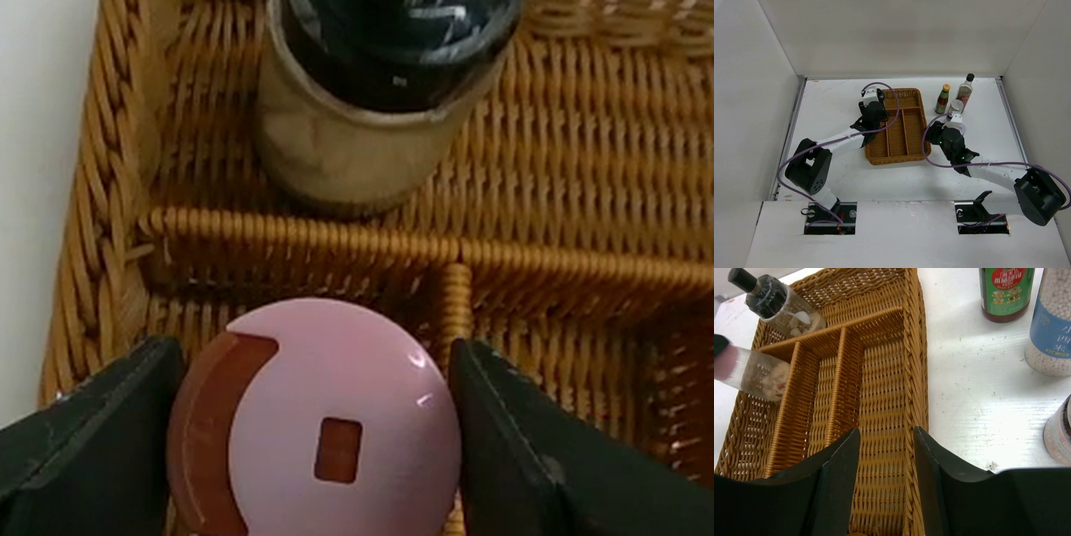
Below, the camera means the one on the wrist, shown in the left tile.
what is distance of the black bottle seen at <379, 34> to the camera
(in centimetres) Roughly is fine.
19 cm

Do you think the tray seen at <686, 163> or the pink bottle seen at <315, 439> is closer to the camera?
the pink bottle

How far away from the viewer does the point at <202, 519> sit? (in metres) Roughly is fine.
0.12 m

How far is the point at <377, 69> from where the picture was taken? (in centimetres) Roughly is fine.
20 cm

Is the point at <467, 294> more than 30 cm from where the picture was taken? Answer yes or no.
no

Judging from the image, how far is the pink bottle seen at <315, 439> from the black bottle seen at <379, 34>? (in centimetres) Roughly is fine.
10 cm

